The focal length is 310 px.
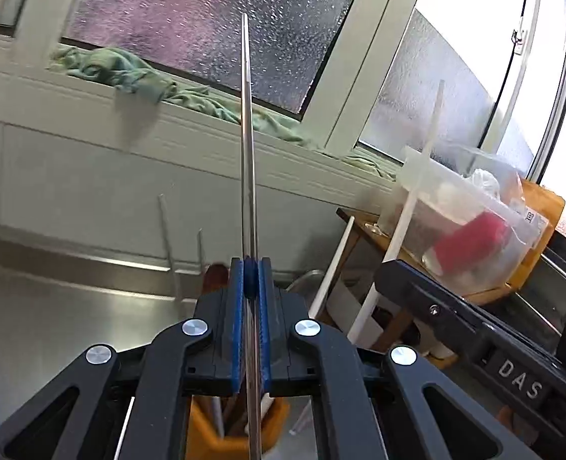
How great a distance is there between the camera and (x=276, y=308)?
9.2cm

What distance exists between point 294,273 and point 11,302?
0.423 meters

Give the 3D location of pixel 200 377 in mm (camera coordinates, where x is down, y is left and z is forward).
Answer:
(36, 19, 67)

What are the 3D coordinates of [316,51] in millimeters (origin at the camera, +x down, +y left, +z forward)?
(-235, -50, 364)

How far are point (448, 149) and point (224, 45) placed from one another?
0.514m

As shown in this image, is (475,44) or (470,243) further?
(475,44)

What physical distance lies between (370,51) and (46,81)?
42.6 cm

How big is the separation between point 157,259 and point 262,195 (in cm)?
16.4

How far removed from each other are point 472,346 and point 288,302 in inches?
3.08

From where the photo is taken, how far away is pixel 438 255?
0.376 m

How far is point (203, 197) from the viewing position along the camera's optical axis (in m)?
0.367

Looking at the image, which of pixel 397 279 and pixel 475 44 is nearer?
pixel 397 279

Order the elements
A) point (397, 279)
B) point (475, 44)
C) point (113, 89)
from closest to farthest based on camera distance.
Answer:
point (397, 279), point (113, 89), point (475, 44)

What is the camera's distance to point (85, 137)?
26.3cm

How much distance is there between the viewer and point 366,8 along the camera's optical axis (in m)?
0.348

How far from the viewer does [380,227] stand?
455 mm

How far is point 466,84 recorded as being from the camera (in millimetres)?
529

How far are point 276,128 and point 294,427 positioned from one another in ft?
1.190

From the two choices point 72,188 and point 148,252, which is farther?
point 148,252

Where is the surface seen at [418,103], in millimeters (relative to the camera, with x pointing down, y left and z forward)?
(-222, -255, 498)

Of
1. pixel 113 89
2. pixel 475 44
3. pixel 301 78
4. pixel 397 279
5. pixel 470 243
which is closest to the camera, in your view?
pixel 397 279

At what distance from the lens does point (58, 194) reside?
0.922 feet

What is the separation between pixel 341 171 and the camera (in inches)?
17.38
